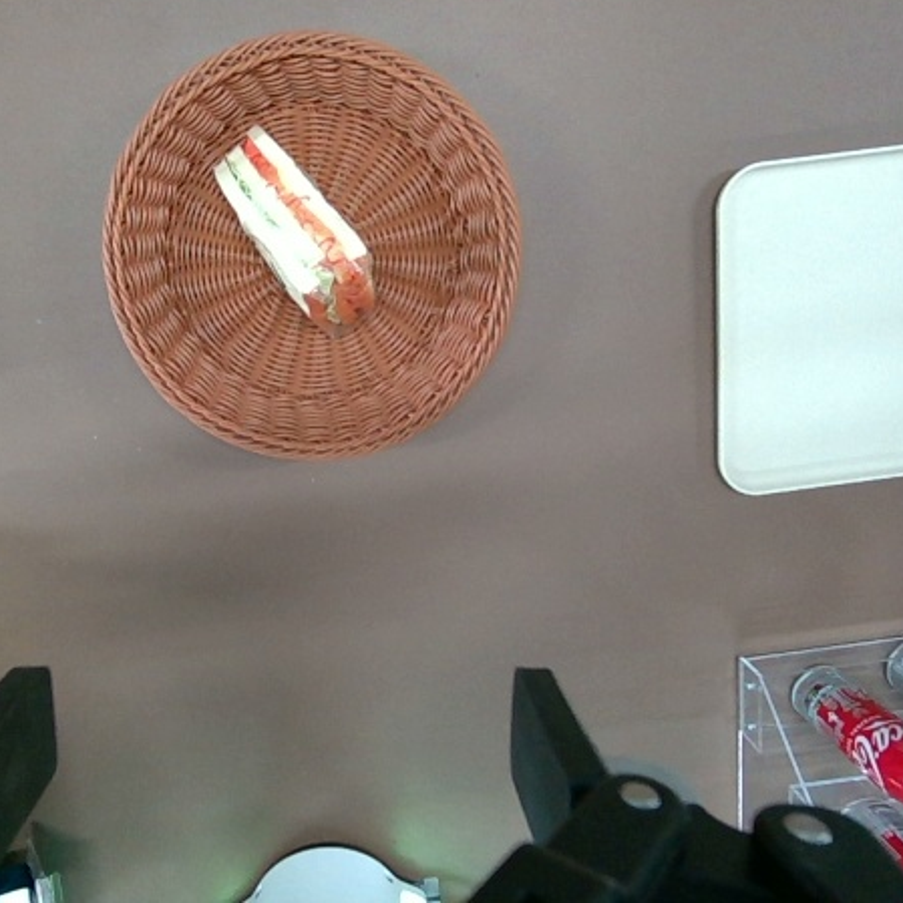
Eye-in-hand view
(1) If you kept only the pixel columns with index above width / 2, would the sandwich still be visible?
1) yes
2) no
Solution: 2)
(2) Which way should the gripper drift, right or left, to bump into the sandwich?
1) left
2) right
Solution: 1)
